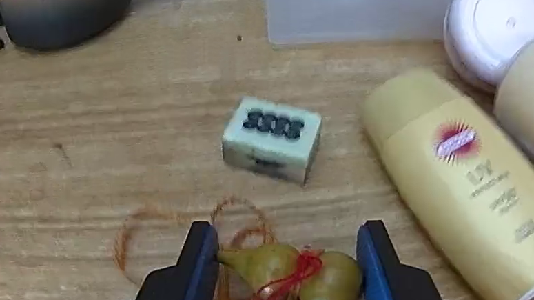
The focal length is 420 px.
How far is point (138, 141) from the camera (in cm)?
17.6
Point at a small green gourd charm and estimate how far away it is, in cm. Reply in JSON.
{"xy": [297, 276], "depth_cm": 10.1}
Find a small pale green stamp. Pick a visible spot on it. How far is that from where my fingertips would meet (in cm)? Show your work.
Where the fingertips would meet: at (289, 238), depth: about 13.1 cm
Small pale green stamp: at (273, 140), depth: about 15.7 cm
Forward = object depth - fingertip depth = 15.7 - 13.1 = 2.6 cm
Right of the fingertips: about -0.6 cm
Down from the fingertips: about -3.0 cm
Straight-line distance = sqrt(forward^2 + right^2 + down^2) = sqrt(2.6^2 + (-0.6)^2 + (-3.0)^2) = 4.0 cm
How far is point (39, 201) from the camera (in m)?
0.15
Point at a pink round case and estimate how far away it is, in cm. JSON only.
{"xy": [497, 22], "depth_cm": 18.2}
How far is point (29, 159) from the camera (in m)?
0.16
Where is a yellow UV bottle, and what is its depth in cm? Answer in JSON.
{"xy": [468, 184], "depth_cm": 13.4}
